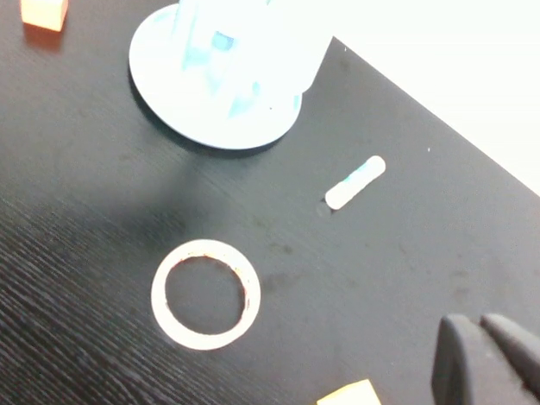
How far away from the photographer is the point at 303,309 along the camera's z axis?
49.8 cm

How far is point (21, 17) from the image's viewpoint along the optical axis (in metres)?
0.52

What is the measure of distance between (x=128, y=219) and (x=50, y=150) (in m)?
0.09

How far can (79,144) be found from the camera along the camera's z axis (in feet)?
1.59

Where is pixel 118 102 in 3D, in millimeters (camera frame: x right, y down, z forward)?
(-150, -99, 519)

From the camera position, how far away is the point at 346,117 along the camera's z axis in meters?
0.62

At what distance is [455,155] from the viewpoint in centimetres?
66.7

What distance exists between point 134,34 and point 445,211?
1.327ft

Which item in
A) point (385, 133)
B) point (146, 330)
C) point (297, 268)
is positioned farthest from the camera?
point (385, 133)

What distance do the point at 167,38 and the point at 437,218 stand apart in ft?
1.20

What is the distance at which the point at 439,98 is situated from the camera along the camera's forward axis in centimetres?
68.7

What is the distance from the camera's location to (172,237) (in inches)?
18.84

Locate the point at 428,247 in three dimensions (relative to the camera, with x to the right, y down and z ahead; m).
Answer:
(0.177, 0.050, 0.588)

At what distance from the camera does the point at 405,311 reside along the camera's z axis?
0.54m

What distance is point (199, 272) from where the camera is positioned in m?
0.47

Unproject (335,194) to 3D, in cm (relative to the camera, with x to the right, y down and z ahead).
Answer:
(6.9, -0.8, 55.4)

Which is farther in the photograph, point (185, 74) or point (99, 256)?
point (185, 74)

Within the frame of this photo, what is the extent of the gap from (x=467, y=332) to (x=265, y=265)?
403 millimetres

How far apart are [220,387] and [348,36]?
1.528 ft

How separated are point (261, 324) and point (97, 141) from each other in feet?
0.76

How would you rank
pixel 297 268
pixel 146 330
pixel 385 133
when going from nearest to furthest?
pixel 146 330, pixel 297 268, pixel 385 133

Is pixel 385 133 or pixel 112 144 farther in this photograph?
pixel 385 133

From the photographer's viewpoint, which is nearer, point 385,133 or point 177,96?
point 177,96
